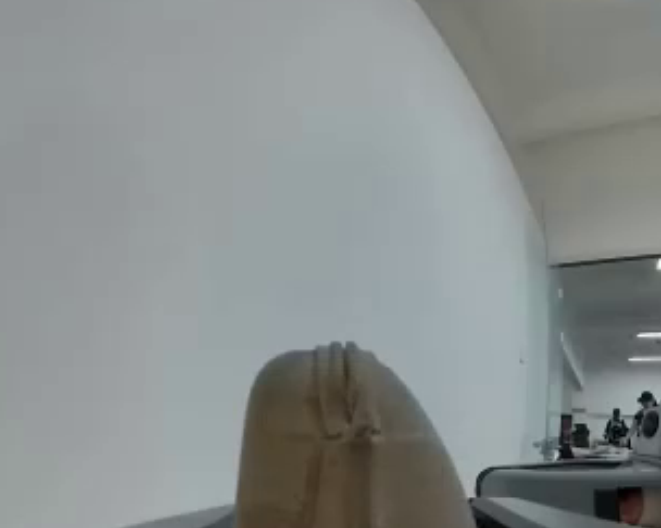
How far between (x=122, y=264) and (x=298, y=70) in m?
0.476

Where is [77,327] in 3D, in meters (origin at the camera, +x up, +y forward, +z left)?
(-0.051, 0.296, 0.262)

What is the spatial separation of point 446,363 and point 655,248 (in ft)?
7.034

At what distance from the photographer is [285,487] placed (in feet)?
0.234

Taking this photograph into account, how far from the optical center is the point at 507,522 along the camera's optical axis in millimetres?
61

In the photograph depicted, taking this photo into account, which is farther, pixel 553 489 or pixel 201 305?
pixel 201 305

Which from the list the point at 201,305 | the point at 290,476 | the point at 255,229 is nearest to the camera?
the point at 290,476

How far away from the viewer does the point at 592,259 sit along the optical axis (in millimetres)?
1940

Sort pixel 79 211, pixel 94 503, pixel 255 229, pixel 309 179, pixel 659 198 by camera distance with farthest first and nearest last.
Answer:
pixel 659 198 → pixel 309 179 → pixel 255 229 → pixel 79 211 → pixel 94 503

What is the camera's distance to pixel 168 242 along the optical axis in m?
0.389

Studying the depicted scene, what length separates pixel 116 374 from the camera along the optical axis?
0.309 meters

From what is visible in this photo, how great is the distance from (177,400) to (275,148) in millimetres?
398

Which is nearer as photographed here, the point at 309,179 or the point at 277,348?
the point at 277,348

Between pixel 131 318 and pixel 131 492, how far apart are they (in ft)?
0.625

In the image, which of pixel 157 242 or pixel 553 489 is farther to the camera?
pixel 157 242

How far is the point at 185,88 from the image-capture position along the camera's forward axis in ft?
1.456

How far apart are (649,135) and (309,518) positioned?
8.500 feet

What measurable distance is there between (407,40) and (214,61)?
79.7cm

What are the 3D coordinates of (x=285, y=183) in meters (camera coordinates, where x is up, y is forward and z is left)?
(0.129, 0.537, 0.071)

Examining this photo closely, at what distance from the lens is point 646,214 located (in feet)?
5.578

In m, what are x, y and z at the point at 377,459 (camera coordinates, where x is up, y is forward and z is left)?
(-0.050, 0.073, -0.011)

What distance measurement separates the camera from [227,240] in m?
0.445

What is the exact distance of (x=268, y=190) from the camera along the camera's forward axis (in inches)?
20.08
